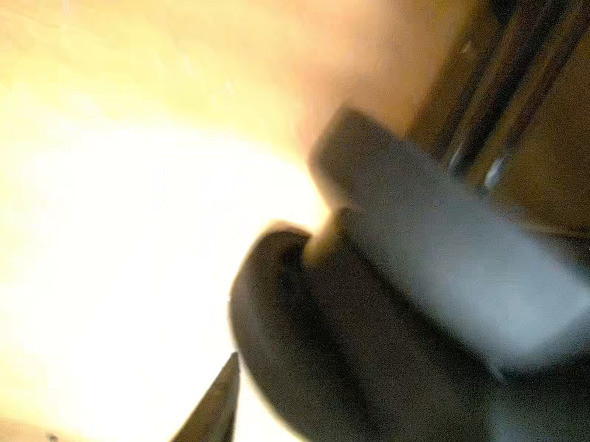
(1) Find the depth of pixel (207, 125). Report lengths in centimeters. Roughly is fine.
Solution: 22 cm.
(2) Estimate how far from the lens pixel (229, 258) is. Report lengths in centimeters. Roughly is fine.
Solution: 23 cm.
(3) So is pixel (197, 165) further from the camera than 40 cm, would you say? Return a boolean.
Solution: False
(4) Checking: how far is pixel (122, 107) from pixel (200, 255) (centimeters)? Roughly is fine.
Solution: 14 cm.
